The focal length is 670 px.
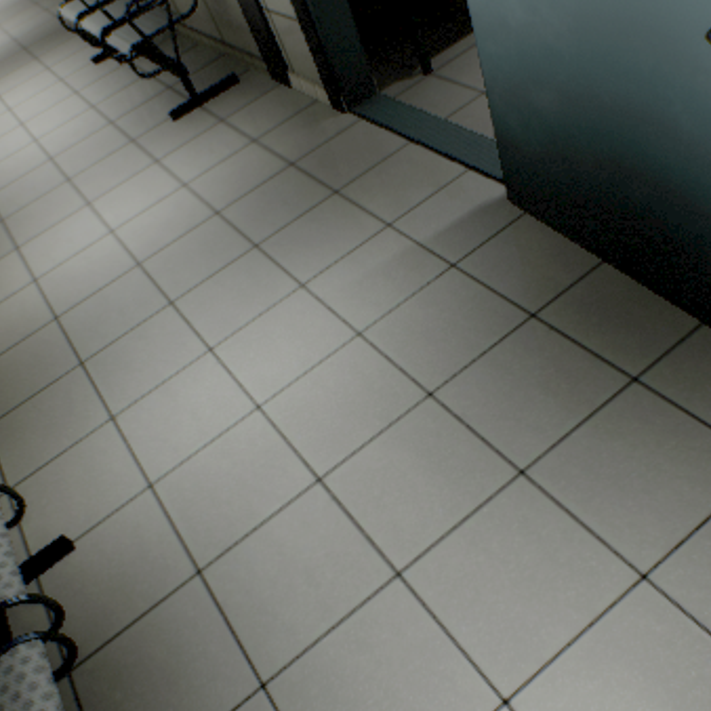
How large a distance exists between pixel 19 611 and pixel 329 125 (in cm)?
303

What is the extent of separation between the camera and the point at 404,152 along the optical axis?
3674 mm

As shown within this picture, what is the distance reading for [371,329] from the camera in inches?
110

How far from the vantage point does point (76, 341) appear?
3500mm

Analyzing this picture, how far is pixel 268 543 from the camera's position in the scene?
2.22m

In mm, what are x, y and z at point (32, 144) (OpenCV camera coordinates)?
(-2389, -1530, 5649)

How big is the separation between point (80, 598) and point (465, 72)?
3.37m

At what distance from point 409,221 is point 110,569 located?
195 cm

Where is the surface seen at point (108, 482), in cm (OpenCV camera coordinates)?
(-95, 52, 271)

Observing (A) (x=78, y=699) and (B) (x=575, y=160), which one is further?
(B) (x=575, y=160)

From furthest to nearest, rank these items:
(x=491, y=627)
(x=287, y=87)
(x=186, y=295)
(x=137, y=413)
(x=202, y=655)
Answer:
(x=287, y=87), (x=186, y=295), (x=137, y=413), (x=202, y=655), (x=491, y=627)

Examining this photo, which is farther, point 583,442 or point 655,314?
point 655,314

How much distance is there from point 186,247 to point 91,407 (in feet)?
3.54

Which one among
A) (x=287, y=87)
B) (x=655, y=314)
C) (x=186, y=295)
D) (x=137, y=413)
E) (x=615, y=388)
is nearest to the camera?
(x=615, y=388)

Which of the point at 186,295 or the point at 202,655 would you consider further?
the point at 186,295

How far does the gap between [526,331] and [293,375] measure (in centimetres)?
94

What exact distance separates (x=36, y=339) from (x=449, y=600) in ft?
8.86

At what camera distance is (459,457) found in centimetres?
218

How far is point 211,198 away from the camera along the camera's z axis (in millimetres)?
4053

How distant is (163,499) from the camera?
8.32 feet

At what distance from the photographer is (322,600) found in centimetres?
199

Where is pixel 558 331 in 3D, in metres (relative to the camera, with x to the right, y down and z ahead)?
(0.75, -0.08, 2.42)

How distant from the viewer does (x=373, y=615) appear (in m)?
1.90
